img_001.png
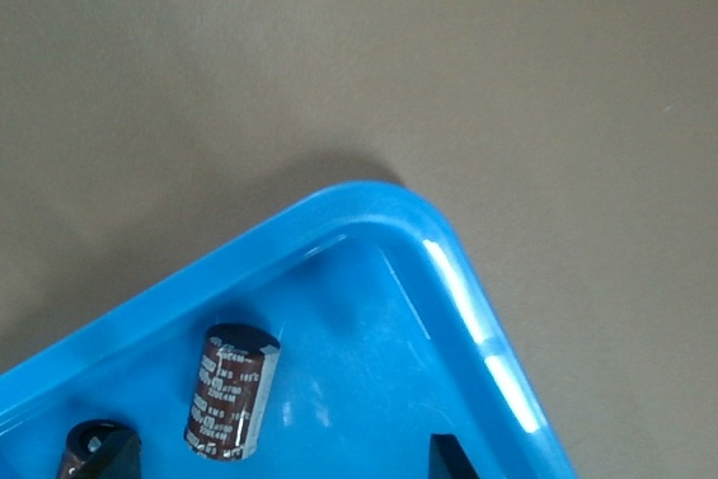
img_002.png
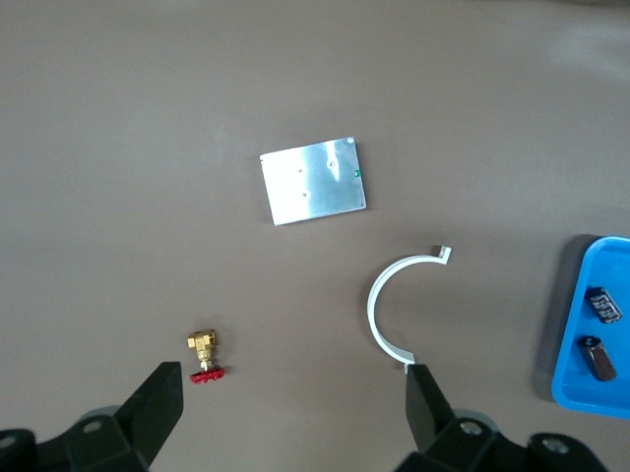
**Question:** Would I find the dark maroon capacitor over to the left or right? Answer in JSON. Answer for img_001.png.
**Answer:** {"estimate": "left"}

